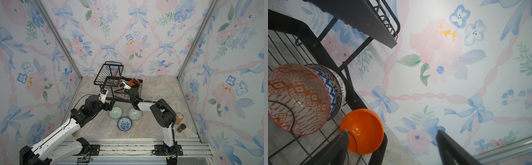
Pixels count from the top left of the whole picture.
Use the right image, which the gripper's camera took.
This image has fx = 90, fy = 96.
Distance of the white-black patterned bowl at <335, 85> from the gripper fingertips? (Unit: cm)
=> Around 14.6 centimetres.
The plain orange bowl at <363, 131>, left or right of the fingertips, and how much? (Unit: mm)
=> 76 millimetres left.
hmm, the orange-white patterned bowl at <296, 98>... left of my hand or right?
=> Left.
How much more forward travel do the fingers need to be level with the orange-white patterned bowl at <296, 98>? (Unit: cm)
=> Around 9.9 centimetres.
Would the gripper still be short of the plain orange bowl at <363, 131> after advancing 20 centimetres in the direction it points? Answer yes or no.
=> No.
